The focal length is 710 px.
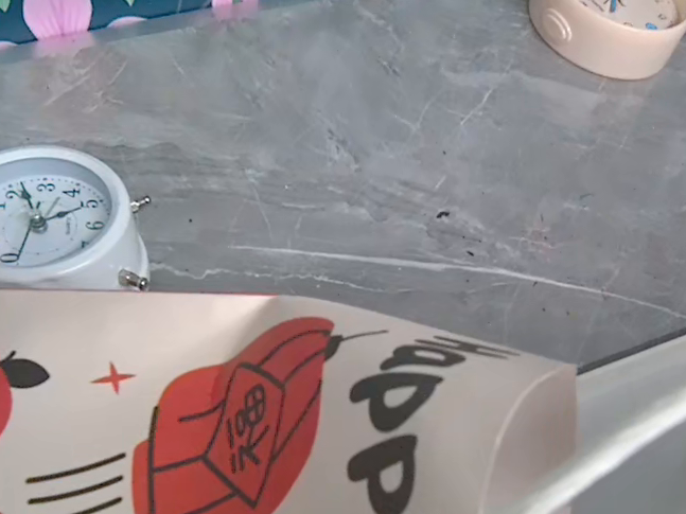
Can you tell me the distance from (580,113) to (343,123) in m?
0.183

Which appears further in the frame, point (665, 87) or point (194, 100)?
point (665, 87)

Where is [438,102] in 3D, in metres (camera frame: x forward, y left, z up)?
(0.516, -0.068, 0.096)

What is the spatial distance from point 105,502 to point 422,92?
388 mm

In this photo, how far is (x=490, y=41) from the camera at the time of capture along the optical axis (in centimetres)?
57.3

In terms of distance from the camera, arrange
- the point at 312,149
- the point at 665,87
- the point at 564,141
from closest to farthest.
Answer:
the point at 312,149 → the point at 564,141 → the point at 665,87

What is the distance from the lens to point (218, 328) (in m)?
0.221

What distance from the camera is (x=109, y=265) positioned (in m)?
0.334

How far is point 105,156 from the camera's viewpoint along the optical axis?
435 millimetres

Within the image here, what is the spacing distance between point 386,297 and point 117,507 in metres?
0.232

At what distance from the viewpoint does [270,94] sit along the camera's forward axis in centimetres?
49.3

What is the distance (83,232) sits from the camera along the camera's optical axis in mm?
341

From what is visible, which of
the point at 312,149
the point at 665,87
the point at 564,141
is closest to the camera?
the point at 312,149

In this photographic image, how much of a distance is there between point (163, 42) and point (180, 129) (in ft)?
0.253

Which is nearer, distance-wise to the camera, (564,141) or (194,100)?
(194,100)

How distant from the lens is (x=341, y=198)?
44.2 centimetres

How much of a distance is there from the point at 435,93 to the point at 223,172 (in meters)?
0.168

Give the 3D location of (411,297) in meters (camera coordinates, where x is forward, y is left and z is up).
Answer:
(0.403, -0.040, -0.024)

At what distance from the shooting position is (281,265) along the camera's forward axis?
403mm

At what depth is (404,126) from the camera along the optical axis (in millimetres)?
495

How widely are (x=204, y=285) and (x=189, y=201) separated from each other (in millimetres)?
56

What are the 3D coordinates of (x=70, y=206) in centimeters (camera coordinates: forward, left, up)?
(35.1, 12.4, 1.8)
